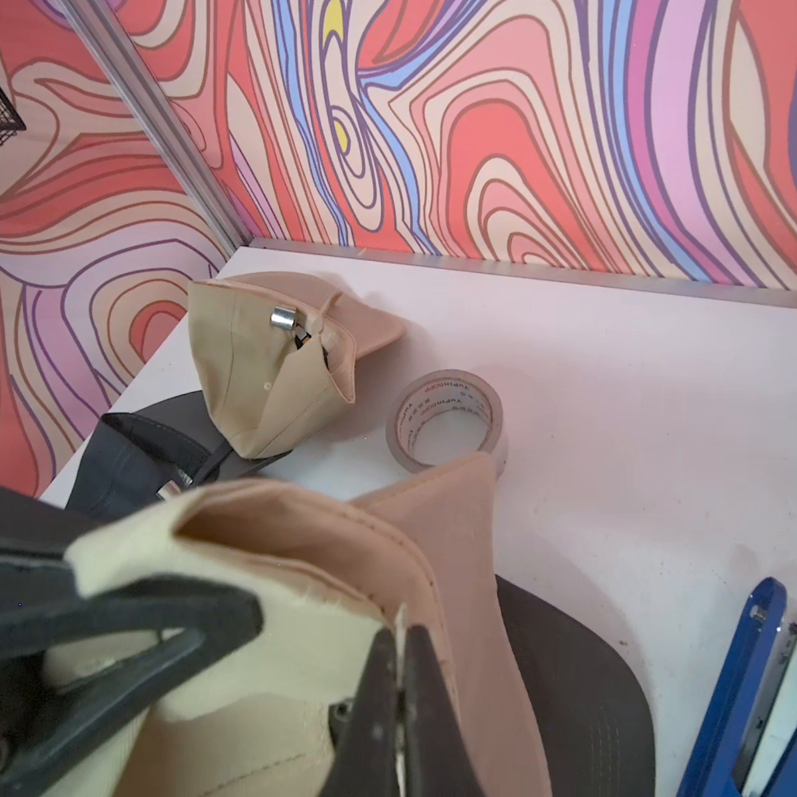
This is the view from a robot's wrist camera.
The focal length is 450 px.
**What's the remaining forward stroke to the stapler at (783,703), in centimeters? Number only.**
8.3

**Give me the side offset to the stapler at (783,703), measured from the fingertips. (in centimeters) Number only. Positive means right.**
19.9

**Homework: in the wrist camera image, how far above or below the gripper axis is the stapler at (783,703), in centimeters? Number only. Count down as positive.**
15.3

